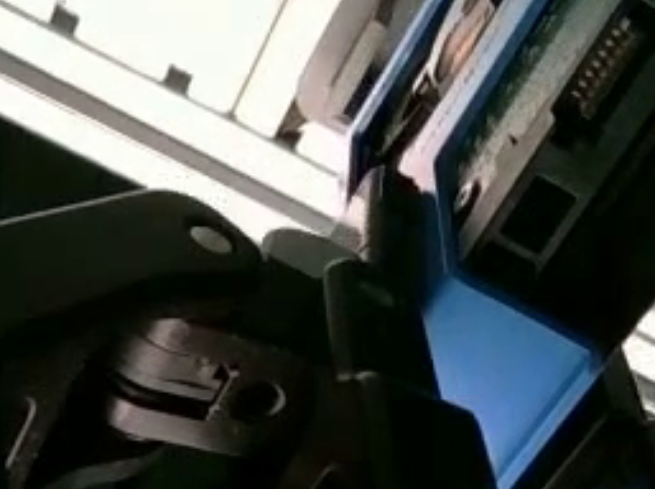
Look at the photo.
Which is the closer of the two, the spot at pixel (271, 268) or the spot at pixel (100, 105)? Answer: the spot at pixel (271, 268)
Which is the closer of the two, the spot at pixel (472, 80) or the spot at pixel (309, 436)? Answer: the spot at pixel (309, 436)
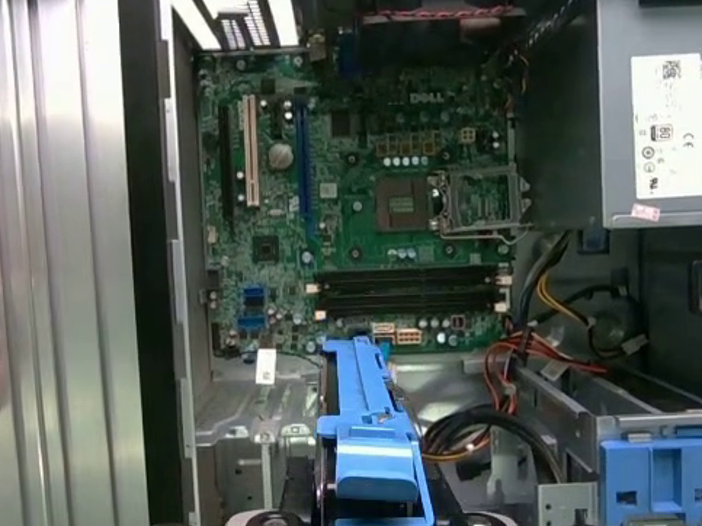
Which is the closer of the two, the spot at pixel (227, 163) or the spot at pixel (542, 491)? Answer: the spot at pixel (542, 491)
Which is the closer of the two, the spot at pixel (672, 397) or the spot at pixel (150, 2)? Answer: the spot at pixel (150, 2)
